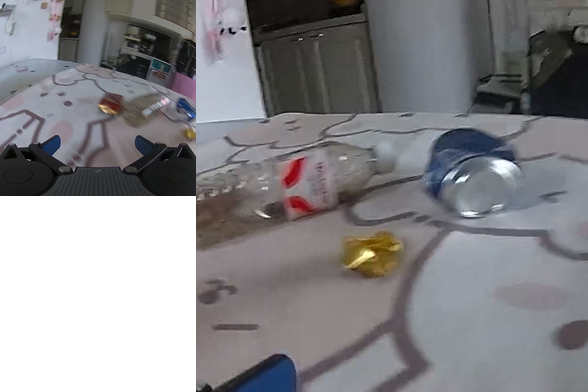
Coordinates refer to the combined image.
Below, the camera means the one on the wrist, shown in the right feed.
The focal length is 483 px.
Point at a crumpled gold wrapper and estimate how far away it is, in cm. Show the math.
Location: (371, 252)
Opposite edges: (341, 254), (401, 254)
Size in the image = 401 − 341 = 60 px
Physical size ≈ 4.5 cm
Distance from the camera = focal length × physical size ÷ size in the image = 483 × 4.5 ÷ 60 = 36.2 cm
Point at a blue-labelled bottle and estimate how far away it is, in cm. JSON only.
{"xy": [474, 173], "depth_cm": 38.3}
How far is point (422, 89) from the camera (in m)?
2.408
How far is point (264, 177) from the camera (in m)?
0.419
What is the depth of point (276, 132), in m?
0.790
